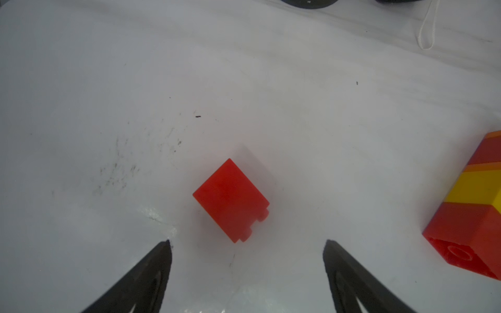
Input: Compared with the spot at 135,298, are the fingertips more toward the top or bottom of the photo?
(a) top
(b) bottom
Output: a
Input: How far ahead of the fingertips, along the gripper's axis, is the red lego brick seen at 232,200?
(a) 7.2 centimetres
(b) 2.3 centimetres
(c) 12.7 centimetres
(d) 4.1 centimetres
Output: b
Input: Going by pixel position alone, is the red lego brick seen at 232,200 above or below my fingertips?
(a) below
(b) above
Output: b
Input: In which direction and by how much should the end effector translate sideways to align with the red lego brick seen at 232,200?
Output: Left 1.0 centimetres
